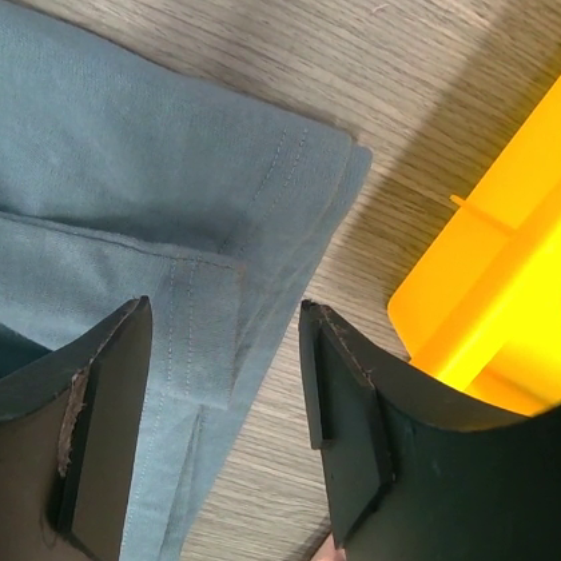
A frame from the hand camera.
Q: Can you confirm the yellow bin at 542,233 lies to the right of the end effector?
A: Yes
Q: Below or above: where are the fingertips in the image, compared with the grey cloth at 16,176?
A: Below
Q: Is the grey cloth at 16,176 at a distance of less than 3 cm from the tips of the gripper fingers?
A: No
